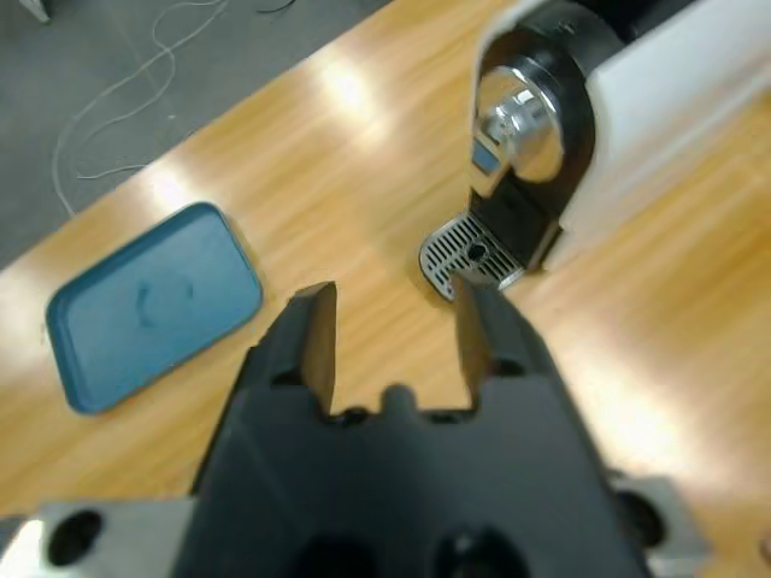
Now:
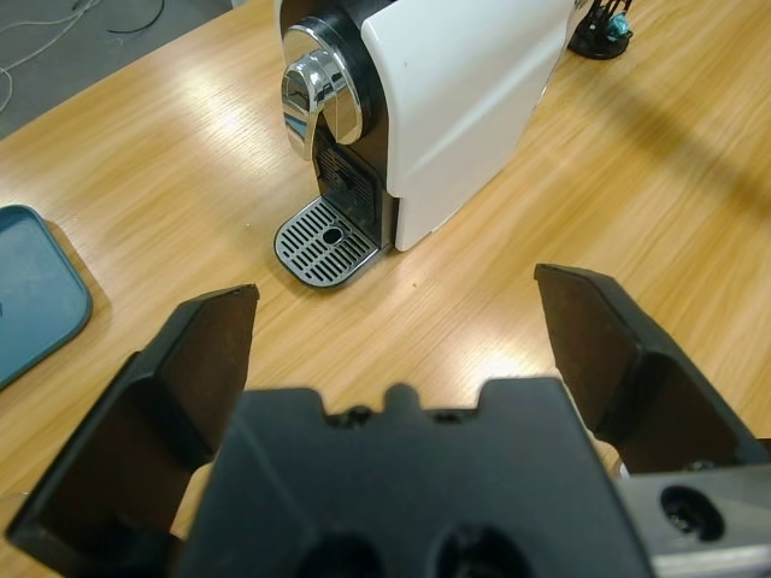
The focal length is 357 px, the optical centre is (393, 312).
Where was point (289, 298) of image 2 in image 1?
[426, 308]
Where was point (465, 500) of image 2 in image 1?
on the gripper
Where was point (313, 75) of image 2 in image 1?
[515, 117]
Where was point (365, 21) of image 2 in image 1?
[596, 71]
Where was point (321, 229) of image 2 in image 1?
[465, 244]
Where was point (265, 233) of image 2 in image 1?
[410, 243]
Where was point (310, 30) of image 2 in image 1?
[516, 70]
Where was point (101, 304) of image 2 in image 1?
[269, 295]
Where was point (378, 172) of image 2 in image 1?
[554, 207]
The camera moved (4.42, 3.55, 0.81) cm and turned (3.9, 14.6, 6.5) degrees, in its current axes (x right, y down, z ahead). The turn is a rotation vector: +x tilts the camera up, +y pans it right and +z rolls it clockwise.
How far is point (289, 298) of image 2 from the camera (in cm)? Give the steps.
In image 1: (426, 308)
Lens distortion: small
With the camera's turn undone = (426, 308) rotated by (-3.9, -14.6, -6.5) degrees = (335, 334)
Disparity in x = 335 − 289 = 46 px
Pixels from centre = 335 − 393 = -58 px
Depth = (focal length × move right − pixels from centre × move ahead) ÷ disparity = (357 × 4.42 − (-58) × 0.81) ÷ 46 = (1577.94 − (-46.98)) ÷ 46 = 1624.92 ÷ 46 = 35.3 cm
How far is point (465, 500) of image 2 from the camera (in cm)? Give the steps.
In image 1: it moves with the camera, so can't triangulate
Depth by eye ≈ 4.4 cm
